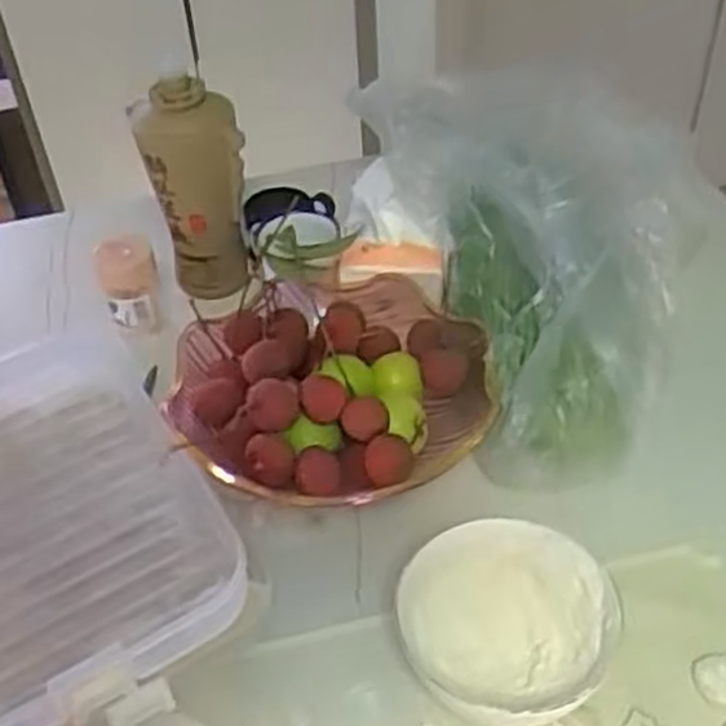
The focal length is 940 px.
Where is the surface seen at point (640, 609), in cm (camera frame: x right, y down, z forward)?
(18.3, 16.3, 61.7)

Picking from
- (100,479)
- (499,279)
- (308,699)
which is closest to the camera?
(308,699)

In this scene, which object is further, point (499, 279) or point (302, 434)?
point (499, 279)

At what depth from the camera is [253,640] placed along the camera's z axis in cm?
59.7

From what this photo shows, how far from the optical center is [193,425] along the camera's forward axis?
684 millimetres

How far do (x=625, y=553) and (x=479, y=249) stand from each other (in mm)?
250

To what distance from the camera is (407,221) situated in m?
0.789

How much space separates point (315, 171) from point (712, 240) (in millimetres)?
485

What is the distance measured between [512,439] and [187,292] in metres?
0.340

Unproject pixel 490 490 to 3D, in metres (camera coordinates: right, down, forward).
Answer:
(0.092, 0.092, 0.679)

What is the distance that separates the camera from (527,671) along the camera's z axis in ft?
1.843

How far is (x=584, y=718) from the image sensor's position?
1.787 ft

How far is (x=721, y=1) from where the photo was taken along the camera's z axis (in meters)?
1.916

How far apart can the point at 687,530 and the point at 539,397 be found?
13.5 centimetres

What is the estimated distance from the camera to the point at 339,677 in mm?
581

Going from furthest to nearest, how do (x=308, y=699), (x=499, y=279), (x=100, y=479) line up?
(x=499, y=279)
(x=100, y=479)
(x=308, y=699)

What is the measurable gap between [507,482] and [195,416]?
9.13 inches

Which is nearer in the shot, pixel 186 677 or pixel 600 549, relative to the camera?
pixel 186 677

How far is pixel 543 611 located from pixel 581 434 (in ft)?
0.476

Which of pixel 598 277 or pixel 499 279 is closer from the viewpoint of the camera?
pixel 598 277

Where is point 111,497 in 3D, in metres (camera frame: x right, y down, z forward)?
(-0.171, 0.092, 0.635)

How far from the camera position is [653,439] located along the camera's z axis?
2.162 feet

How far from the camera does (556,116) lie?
0.735 meters
